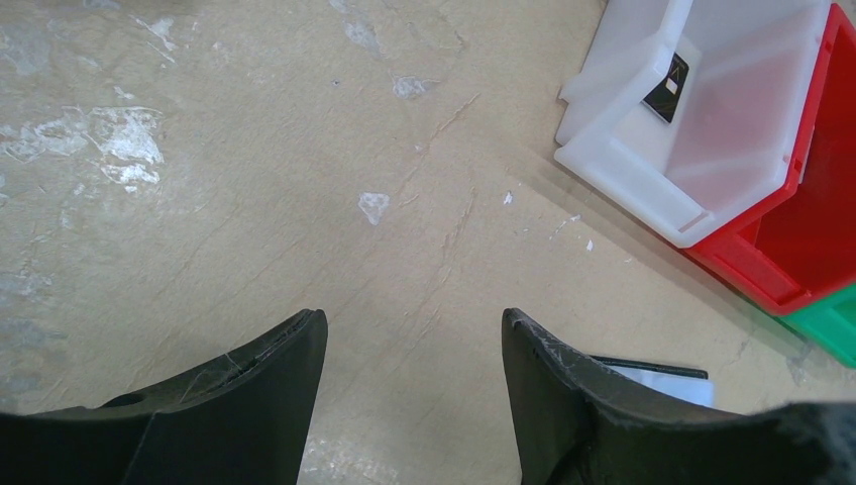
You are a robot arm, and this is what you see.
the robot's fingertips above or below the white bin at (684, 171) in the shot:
Below
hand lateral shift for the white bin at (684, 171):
Right 7.3 in
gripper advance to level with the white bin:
6.4 in
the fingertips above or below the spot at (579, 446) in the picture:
Above
